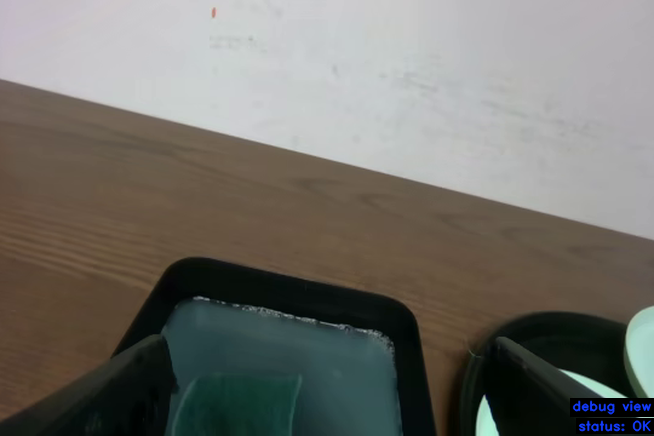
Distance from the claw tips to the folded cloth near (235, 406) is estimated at 155 millimeters.
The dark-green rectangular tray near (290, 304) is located 222 millimeters from the end effector's fingertips.
